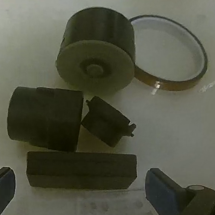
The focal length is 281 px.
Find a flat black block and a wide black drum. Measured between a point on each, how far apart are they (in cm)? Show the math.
Flat black block: at (81, 170), depth: about 16.4 cm
Wide black drum: at (96, 51), depth: about 19.1 cm
Offset in the image plane: about 7.6 cm
Depth offset = 19.1 - 16.4 = 2.7 cm
Straight-line distance = sqrt(offset in the image plane^2 + depth offset^2) = sqrt(7.6^2 + 2.7^2) = 8.1 cm
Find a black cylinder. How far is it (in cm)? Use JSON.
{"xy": [45, 117], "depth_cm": 17.4}
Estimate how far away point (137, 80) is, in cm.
24.3
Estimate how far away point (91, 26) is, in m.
0.192
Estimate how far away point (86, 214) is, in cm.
18.5
